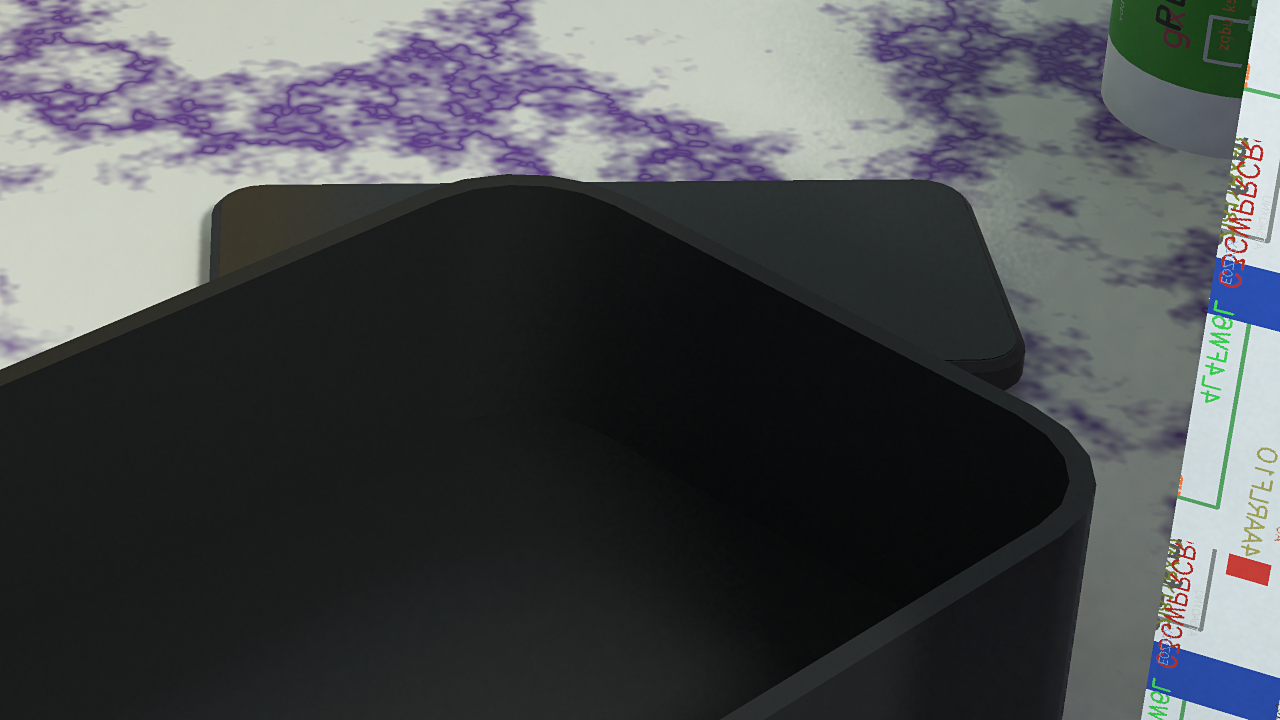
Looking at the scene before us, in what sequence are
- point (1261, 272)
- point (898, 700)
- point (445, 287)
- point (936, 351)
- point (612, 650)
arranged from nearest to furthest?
point (1261, 272)
point (898, 700)
point (612, 650)
point (445, 287)
point (936, 351)

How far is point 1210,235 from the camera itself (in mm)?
652

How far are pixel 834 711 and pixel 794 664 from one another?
0.077 meters

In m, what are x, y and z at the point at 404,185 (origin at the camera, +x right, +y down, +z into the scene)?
(-0.048, -0.036, 0.638)

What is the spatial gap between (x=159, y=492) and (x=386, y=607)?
43 millimetres

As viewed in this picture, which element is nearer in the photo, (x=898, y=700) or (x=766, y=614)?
(x=898, y=700)

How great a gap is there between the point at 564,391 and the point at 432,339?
0.093 feet

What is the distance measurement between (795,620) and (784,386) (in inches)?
1.57

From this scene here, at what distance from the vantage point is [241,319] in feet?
1.709

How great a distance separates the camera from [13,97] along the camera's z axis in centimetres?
68.1

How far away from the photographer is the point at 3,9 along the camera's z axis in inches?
28.28

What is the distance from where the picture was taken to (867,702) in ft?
1.454

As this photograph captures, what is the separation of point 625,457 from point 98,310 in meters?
0.114

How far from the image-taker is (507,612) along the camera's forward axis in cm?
52.3

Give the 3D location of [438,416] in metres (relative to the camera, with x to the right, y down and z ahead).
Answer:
(-0.037, 0.010, 0.569)

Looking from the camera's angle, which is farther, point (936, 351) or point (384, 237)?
point (936, 351)

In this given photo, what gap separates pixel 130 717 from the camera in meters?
0.495

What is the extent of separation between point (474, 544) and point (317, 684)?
47 mm

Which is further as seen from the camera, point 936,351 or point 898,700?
point 936,351

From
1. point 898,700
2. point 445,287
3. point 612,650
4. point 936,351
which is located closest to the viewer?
point 898,700

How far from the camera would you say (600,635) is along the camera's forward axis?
519mm

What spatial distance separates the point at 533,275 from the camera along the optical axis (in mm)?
560

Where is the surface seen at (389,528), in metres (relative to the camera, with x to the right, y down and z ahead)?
(-0.044, 0.029, 0.543)
